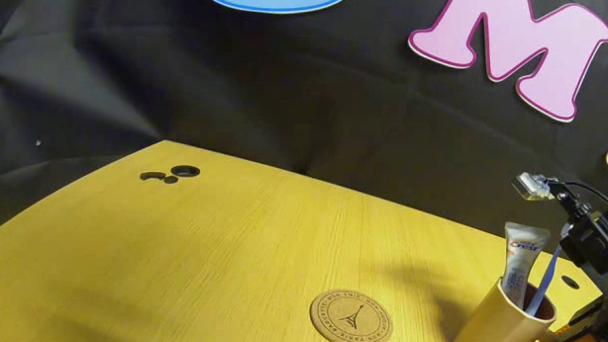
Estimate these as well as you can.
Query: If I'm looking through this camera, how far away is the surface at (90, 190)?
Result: Depth: 0.418 meters.
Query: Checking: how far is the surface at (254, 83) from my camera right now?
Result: Somewhere near 0.576 meters.
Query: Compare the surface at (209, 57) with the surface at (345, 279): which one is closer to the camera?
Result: The surface at (345, 279), by the look of it.
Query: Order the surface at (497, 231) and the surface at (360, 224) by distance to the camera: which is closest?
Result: The surface at (360, 224) is closer to the camera.
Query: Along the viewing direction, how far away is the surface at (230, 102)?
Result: I'd estimate 0.603 meters.
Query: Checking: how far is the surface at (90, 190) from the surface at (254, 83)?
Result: Approximately 0.348 meters.
